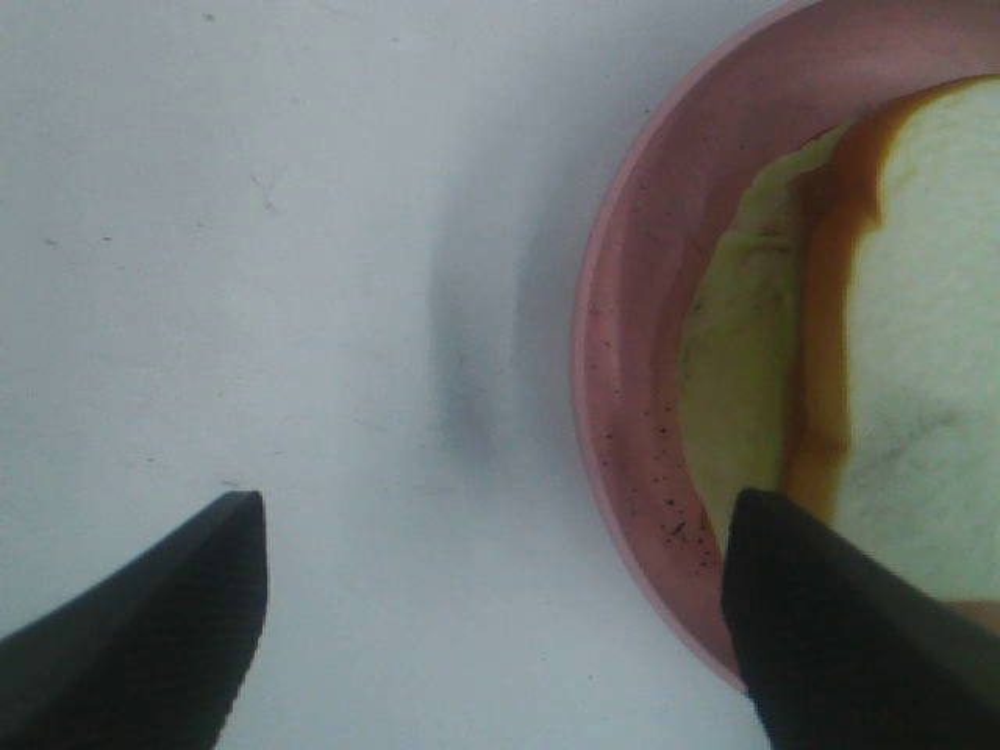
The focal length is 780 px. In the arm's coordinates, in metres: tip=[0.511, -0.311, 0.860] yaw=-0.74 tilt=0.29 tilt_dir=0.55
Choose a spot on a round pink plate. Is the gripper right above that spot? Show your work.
Round pink plate: pixel (625, 360)
Where the gripper would land: (459, 414)
Gap right in the picture ≈ 0.048 m
Gap up in the picture ≈ 0.017 m
Picture right, in the arm's axes = (cos(yaw), sin(yaw)) = (cos(-0.74), sin(-0.74)) = (0.738, -0.674)
Picture up, in the arm's axes = (-sin(yaw), cos(yaw)) = (0.674, 0.738)
Move = gap right × picture right + gap up × picture up = 0.048 × (0.738, -0.674) + 0.017 × (0.674, 0.738) = (0.047, -0.020) m
New position = tip + move = (0.511, -0.311) + (0.047, -0.020) = (0.558, -0.331) m
Length of the move = √(0.047² + (-0.020)²) = 0.051 m
Lined up (within 0.02 m)? 0.051 ≥ 0.02, so no
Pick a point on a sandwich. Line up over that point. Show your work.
Sandwich: pixel (891, 328)
Where the gripper would land: (459, 414)
Gap right in the picture ≈ 0.102 m
Gap up in the picture ≈ 0.029 m
Picture right, in the arm's axes = (cos(yaw), sin(yaw)) = (cos(-0.74), sin(-0.74)) = (0.738, -0.674)
Picture up, in the arm's axes = (-sin(yaw), cos(yaw)) = (0.674, 0.738)
Move = gap right × picture right + gap up × picture up = 0.102 × (0.738, -0.674) + 0.029 × (0.674, 0.738) = (0.095, -0.047) m
New position = tip + move = (0.511, -0.311) + (0.095, -0.047) = (0.606, -0.358) m
Length of the move = √(0.095² + (-0.047)²) = 0.106 m
Lined up before the move (within 0.02 m)? 0.106 ≥ 0.02, so no
